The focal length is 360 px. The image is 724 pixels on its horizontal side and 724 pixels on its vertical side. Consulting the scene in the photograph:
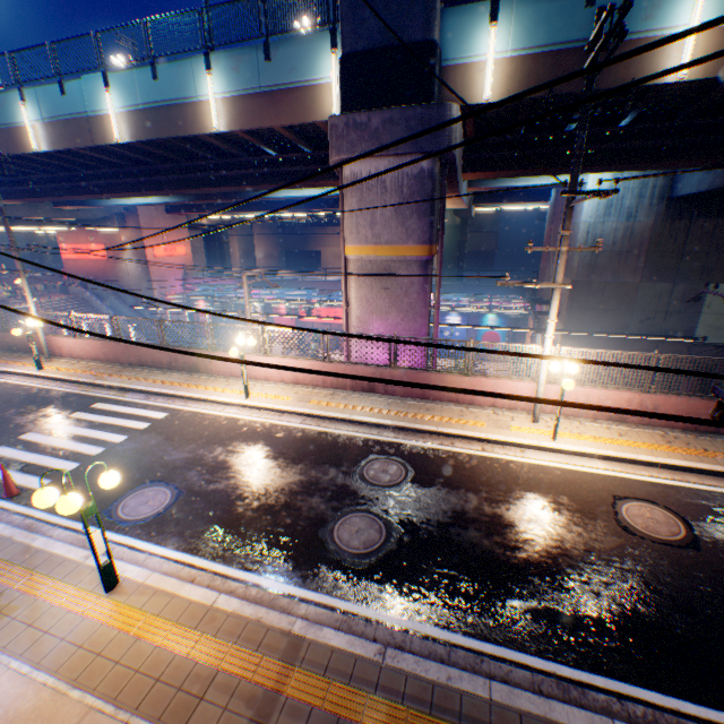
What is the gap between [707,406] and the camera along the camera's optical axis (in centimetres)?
1012

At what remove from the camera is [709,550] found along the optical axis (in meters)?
6.81

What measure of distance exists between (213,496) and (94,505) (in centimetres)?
307

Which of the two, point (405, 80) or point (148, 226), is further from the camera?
point (148, 226)

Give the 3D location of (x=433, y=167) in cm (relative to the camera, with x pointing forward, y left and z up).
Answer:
(1178, -234, 631)

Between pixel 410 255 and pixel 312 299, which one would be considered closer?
pixel 410 255

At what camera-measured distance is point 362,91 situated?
1159 cm

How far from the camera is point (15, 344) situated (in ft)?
60.5

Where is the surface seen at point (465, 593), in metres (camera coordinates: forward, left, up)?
(6.05, -1.73, -3.86)

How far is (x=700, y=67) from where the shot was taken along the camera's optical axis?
382 inches

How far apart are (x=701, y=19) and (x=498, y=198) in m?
20.6

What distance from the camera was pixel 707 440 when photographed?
1000 centimetres

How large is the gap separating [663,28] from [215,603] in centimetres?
1687

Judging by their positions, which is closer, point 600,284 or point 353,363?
point 353,363

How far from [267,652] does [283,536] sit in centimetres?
228

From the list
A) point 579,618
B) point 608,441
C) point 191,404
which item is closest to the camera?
point 579,618

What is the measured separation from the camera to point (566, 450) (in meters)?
9.72

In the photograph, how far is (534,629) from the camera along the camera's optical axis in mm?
5480

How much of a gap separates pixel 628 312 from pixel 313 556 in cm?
2092

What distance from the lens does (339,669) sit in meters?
4.82

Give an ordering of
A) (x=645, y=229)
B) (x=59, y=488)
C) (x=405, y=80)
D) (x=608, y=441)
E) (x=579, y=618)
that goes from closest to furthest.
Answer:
(x=579, y=618), (x=59, y=488), (x=608, y=441), (x=405, y=80), (x=645, y=229)

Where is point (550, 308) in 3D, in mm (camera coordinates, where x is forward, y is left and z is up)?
(9898, -5150, 1469)

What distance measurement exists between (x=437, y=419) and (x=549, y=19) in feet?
39.1
